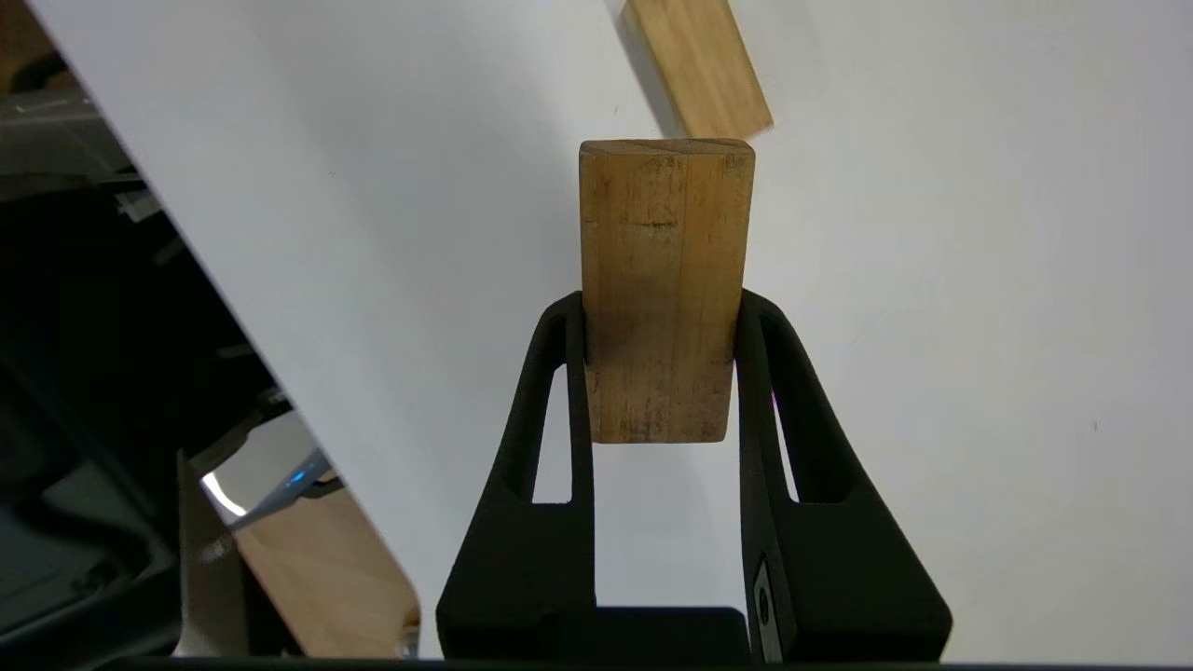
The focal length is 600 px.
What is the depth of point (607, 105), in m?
0.255
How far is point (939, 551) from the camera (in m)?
0.311
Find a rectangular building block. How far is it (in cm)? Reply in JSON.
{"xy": [665, 279], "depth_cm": 11.4}
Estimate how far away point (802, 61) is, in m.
0.239
